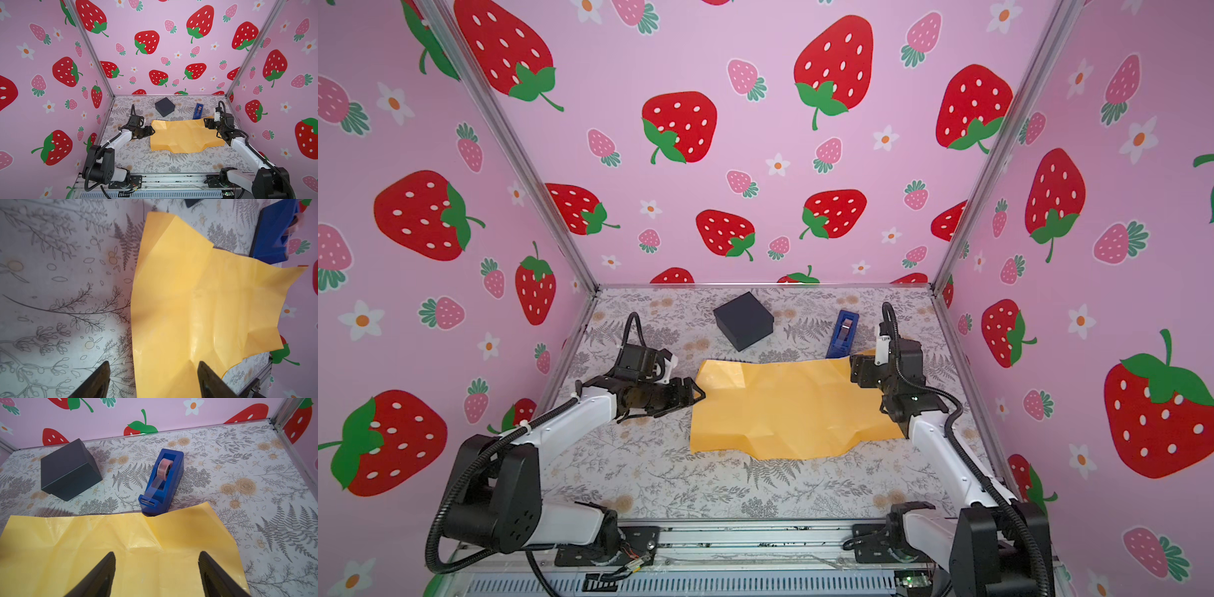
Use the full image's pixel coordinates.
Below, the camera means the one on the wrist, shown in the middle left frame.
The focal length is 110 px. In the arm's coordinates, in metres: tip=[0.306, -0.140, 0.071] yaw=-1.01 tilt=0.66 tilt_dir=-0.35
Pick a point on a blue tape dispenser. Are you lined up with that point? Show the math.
Blue tape dispenser: at (273, 233)
Where the gripper would land if lowered straight down: (136, 349)
Offset right in the picture ≈ 0.376 m
Offset up in the picture ≈ 0.203 m
Picture right, in the arm's axes = (cos(yaw), sin(yaw)) = (cos(-1.01), sin(-1.01)) = (0.532, -0.847)
Picture up, in the arm's axes = (-sin(yaw), cos(yaw)) = (0.847, 0.532)
Move = offset right * picture right + offset up * picture up = 0.376 * (0.532, -0.847) + 0.203 * (0.847, 0.532) = (0.372, -0.210) m
Goal = tip + move = (0.306, -0.140) + (0.372, -0.210) = (0.678, -0.350) m
Length of the move = sqrt(0.372^2 + (-0.210)^2) = 0.427 m
Lined up (within 0.02 m)? 0.427 >= 0.02, so no
